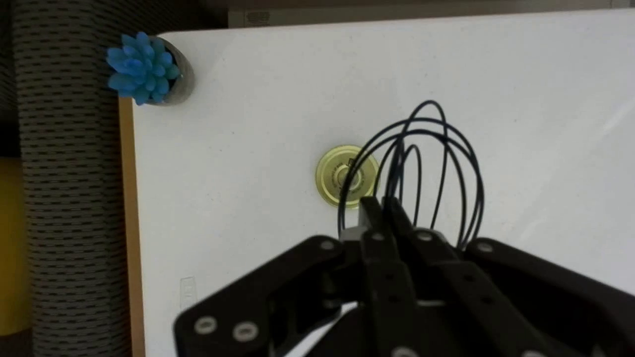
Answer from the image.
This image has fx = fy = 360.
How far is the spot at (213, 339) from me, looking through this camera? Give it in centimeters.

approximately 8.0 cm

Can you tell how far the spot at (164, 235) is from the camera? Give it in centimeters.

approximately 38.9 cm

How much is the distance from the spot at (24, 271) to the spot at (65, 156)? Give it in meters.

approximately 0.222 m

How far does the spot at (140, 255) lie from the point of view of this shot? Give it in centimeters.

approximately 43.0 cm

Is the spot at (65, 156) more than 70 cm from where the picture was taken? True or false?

false

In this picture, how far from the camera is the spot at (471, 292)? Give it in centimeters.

approximately 9.2 cm

